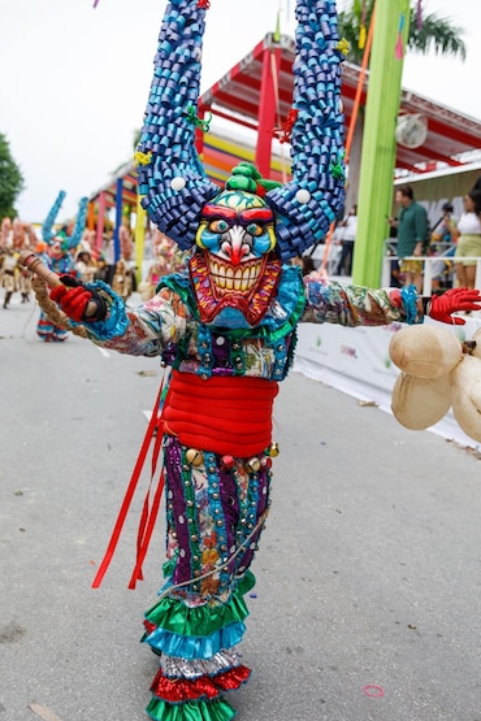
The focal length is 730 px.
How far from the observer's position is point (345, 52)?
2507 millimetres

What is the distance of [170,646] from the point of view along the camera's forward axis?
240 cm

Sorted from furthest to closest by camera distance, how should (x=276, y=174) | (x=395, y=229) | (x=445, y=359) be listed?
(x=276, y=174) > (x=395, y=229) > (x=445, y=359)

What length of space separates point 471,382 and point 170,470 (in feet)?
3.29

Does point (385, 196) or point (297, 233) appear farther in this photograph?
point (385, 196)

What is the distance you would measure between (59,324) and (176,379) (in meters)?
0.50

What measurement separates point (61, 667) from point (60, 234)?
9.64m

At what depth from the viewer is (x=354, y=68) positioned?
11.2m

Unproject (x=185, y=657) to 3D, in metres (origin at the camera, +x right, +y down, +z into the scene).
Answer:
(-0.18, 0.98, 2.38)

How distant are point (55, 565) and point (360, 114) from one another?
11919 millimetres

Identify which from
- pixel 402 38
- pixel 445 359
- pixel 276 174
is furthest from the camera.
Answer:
pixel 276 174

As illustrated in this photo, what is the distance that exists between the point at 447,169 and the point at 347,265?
319 centimetres

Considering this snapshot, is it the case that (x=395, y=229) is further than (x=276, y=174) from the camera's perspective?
No

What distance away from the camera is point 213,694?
2.40 m

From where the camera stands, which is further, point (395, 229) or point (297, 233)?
point (395, 229)

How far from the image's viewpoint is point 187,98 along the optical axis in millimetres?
2413

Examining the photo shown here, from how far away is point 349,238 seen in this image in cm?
1262

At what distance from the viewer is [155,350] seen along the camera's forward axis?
2322 millimetres

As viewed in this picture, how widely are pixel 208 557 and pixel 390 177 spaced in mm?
8244

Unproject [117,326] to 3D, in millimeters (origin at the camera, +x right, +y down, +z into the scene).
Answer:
(-353, -97, 2088)

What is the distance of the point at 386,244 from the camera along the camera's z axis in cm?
993

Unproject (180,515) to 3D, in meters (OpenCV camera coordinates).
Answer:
(-0.20, 0.51, 2.41)

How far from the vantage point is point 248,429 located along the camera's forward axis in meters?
2.38
